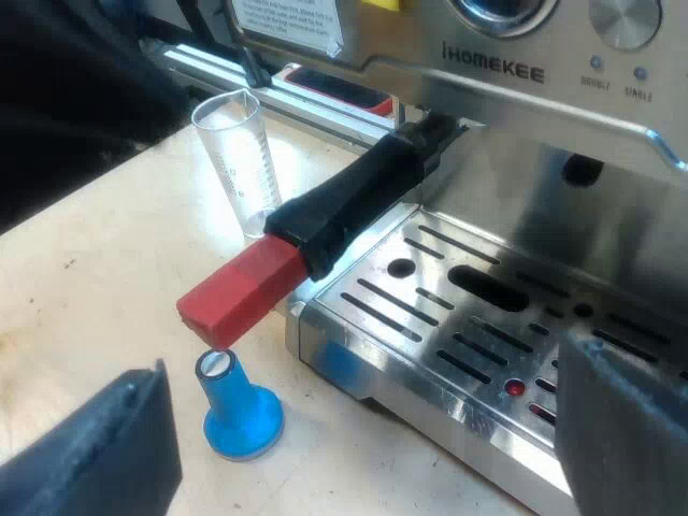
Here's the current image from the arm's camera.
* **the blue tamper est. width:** 4.7 centimeters
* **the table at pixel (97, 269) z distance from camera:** 58.4 centimeters
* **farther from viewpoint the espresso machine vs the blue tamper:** the blue tamper
